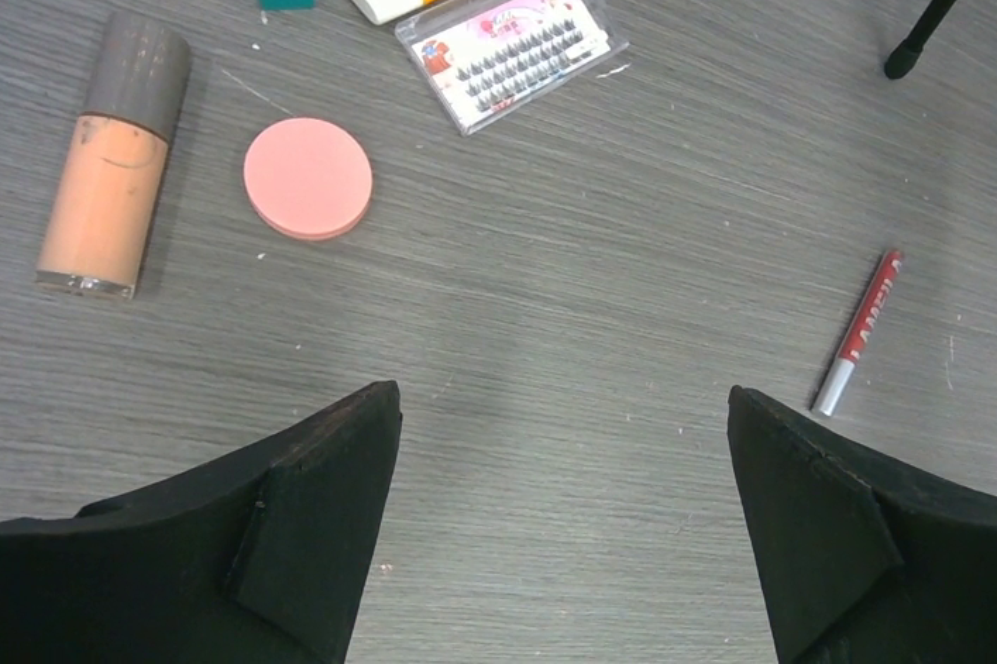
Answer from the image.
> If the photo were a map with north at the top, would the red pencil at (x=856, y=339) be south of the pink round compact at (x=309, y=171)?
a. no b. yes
b
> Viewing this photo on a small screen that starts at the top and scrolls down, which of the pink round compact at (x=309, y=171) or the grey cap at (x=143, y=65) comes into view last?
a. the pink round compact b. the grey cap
a
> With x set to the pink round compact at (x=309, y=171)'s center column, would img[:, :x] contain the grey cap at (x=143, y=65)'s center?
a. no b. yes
b
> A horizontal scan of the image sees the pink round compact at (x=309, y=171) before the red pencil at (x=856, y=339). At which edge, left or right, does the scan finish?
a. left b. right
b
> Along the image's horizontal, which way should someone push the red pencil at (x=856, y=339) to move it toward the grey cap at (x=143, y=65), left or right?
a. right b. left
b
